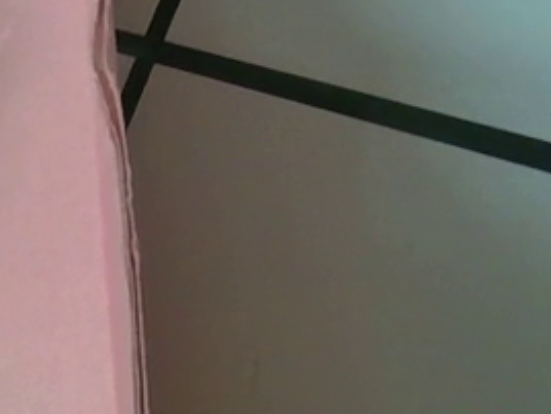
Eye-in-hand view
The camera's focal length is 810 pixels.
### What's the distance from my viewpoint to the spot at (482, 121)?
About 11.9 centimetres from the camera.

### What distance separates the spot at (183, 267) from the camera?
Somewhere near 12.7 centimetres.

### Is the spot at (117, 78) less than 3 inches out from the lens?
no

